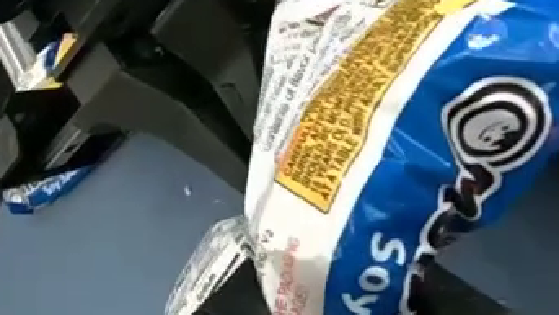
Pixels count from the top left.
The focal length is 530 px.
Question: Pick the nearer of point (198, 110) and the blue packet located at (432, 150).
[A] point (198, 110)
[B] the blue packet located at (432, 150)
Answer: [B] the blue packet located at (432, 150)

